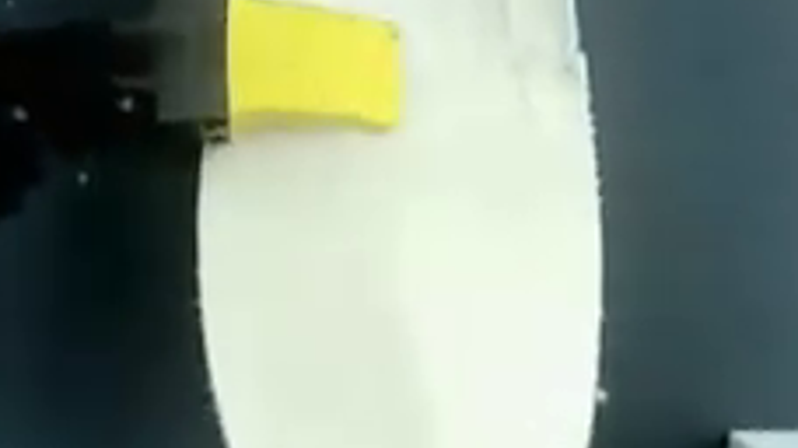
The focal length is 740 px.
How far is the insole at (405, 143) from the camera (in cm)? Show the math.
True size ≈ 7.6 cm
Edges: (229, 143), (593, 143)
Size in pixels = 593 - 229 = 364 px
Depth = focal length · true size / size in pixels = 740 · 7.6 / 364 = 15.5 cm
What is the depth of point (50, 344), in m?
0.335
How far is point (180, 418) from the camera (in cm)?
34.2
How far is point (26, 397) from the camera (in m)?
0.342
